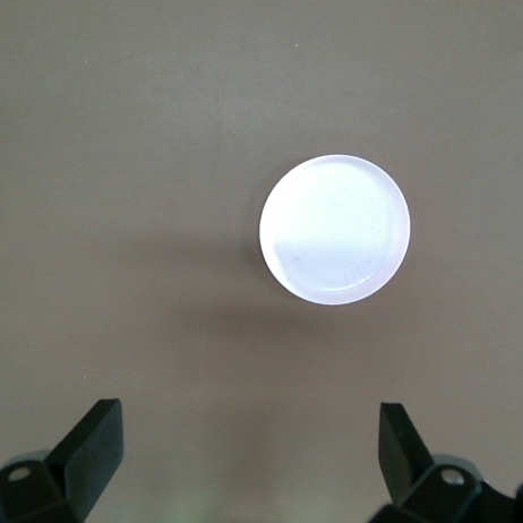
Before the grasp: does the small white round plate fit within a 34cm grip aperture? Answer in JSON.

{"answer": true}

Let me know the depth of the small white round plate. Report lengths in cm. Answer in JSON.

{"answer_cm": 54.7}

